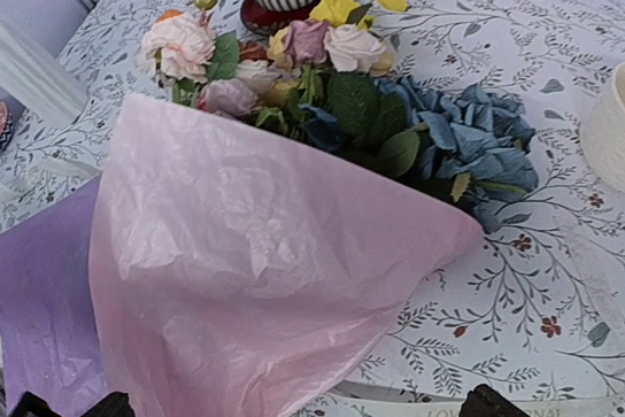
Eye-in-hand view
**If the cream mug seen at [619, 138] had been mistakenly moved to exactly where the pink flower seen at [303, 43] is, which way would it need to go back in the image, left or right?**
right

**With the camera held level facing south, which way from centre lies the cream mug, east or west?**
west

**Rejecting the object shown lower in the frame, which of the cream mug or the pink flower seen at [303, 43] would be chosen?**
the pink flower

